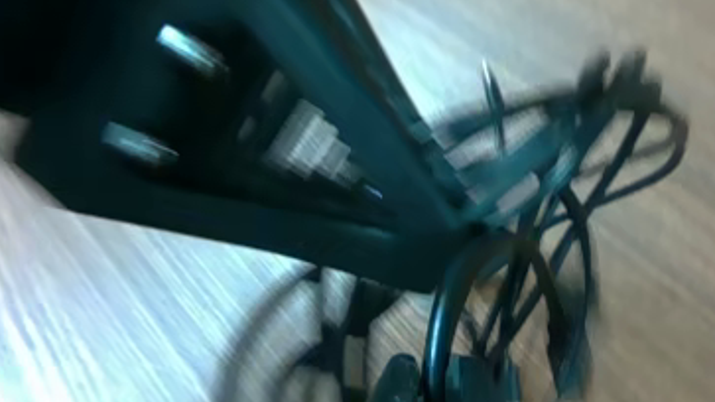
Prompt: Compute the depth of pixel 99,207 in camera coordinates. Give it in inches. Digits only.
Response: 4.9

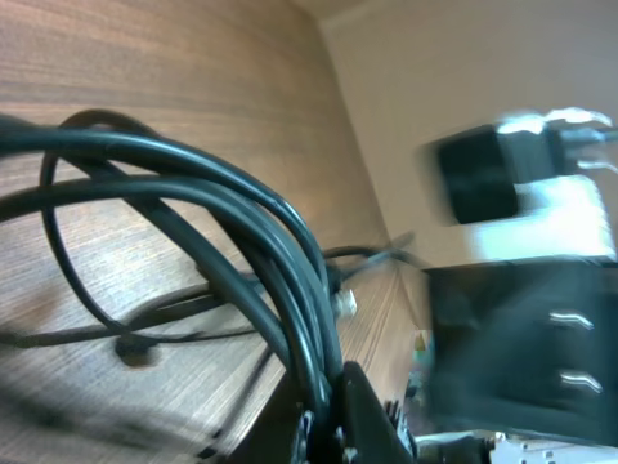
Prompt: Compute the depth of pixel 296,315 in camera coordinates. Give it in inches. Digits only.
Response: 3.1

